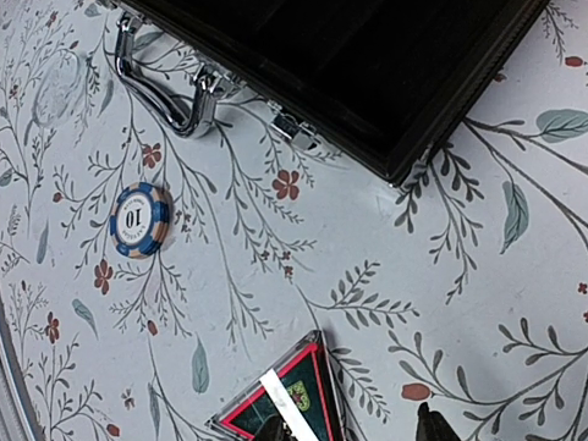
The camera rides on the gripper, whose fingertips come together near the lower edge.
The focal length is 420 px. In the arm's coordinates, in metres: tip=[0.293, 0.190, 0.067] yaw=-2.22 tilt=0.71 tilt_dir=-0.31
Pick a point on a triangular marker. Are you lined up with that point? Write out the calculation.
Triangular marker: pixel (303, 373)
Going straight down, the gripper lands at: (396, 387)
Offset right in the picture ≈ -0.036 m
Offset up in the picture ≈ 0.006 m
Picture right, in the arm's axes = (cos(yaw), sin(yaw)) = (cos(-2.22), sin(-2.22)) = (-0.605, -0.797)
Picture up, in the arm's axes = (-sin(yaw), cos(yaw)) = (0.797, -0.605)
Move = offset right * picture right + offset up * picture up = -0.036 * (-0.605, -0.797) + 0.006 * (0.797, -0.605) = (0.027, 0.025) m
Goal = tip + move = (0.293, 0.190) + (0.027, 0.025) = (0.320, 0.215) m
Distance to move = sqrt(0.027^2 + 0.025^2) = 0.037 m
Lined up (within 0.02 m)? 0.037 >= 0.02, so no
